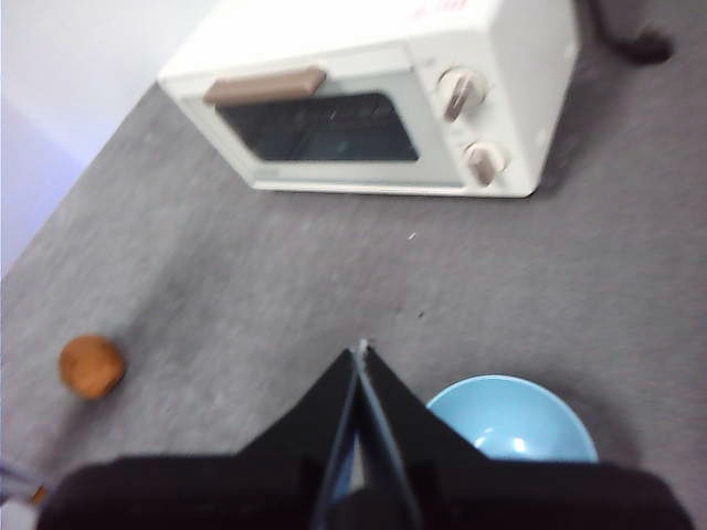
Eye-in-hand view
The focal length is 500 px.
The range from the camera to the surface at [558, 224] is 45.4 centimetres.
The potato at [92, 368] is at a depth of 54.4 centimetres.
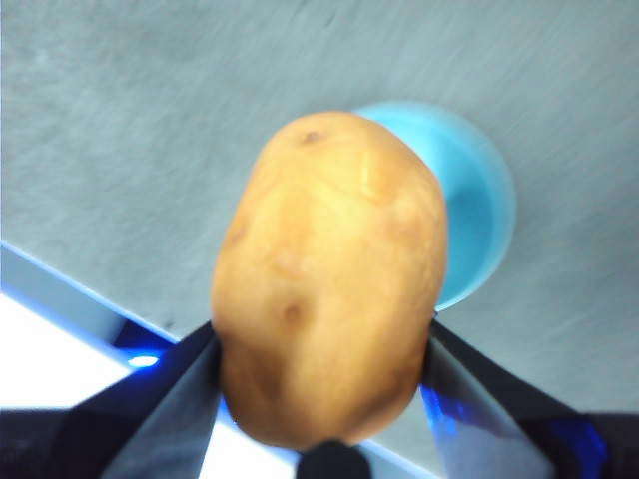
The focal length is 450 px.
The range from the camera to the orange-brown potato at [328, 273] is 9.3 centimetres.
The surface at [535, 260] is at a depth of 28.9 centimetres.
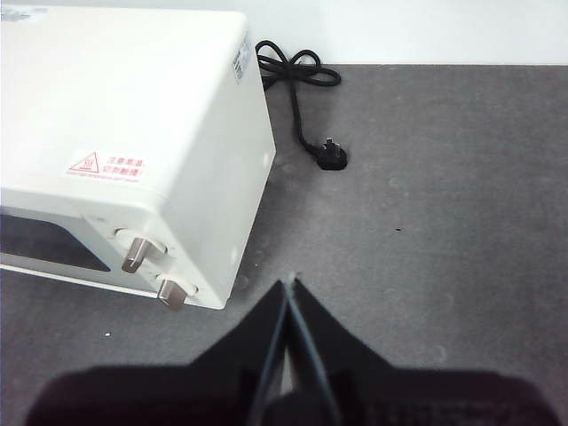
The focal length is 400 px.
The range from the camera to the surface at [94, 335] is 40.8 centimetres.
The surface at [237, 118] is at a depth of 34.0 centimetres.
